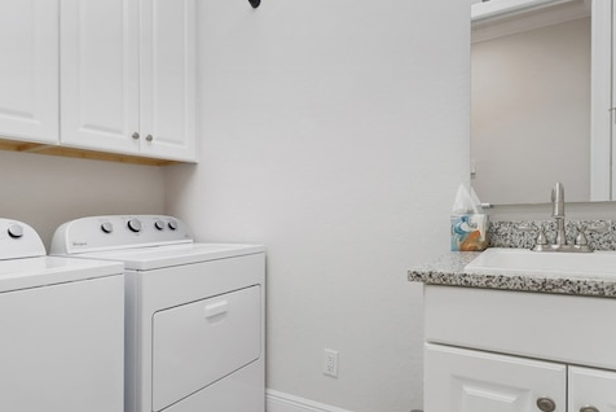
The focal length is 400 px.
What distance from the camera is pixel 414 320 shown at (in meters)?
1.65

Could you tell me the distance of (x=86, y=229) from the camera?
1.71 m

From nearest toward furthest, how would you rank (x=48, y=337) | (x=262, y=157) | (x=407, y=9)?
1. (x=48, y=337)
2. (x=407, y=9)
3. (x=262, y=157)

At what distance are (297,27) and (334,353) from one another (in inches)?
61.2

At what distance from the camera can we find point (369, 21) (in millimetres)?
1792

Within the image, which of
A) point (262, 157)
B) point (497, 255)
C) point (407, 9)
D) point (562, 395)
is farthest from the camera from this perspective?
point (262, 157)

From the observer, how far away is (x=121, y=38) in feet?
6.01

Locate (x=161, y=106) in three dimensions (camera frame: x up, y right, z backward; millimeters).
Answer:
(498, -747, -2030)

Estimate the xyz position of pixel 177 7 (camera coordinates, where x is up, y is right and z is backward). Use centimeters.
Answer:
(104, -69, -214)

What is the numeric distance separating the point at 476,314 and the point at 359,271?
2.74ft

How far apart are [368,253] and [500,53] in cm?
91

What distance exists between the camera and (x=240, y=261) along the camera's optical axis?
1.82 meters

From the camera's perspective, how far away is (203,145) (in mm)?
2247

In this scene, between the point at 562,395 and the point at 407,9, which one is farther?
the point at 407,9

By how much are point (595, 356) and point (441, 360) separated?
0.32 meters

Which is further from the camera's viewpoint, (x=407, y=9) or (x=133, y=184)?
(x=133, y=184)

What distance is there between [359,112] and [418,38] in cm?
37

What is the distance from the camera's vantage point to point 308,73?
6.34 feet

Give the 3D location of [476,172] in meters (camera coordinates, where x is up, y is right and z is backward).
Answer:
(0.12, 0.64, -1.54)

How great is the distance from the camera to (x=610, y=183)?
1373 millimetres

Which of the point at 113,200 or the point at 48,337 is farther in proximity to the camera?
the point at 113,200

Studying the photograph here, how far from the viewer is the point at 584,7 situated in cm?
143

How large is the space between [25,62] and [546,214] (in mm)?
1983
